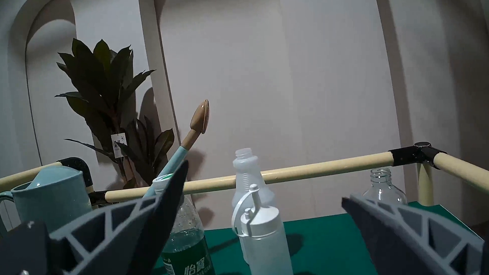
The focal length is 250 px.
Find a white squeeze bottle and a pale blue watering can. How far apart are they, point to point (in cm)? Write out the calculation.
White squeeze bottle: pixel (260, 227), depth ≈ 27.1 cm
Pale blue watering can: pixel (55, 199), depth ≈ 29.4 cm
Offset in the image plane ≈ 28.3 cm
Depth offset = 29.4 - 27.1 = 2.3 cm
Straight-line distance = sqrt(offset in the image plane^2 + depth offset^2) = sqrt(28.3^2 + 2.3^2) = 28.4 cm
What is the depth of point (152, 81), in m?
1.38
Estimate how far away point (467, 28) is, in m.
1.33
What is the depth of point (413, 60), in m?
1.40
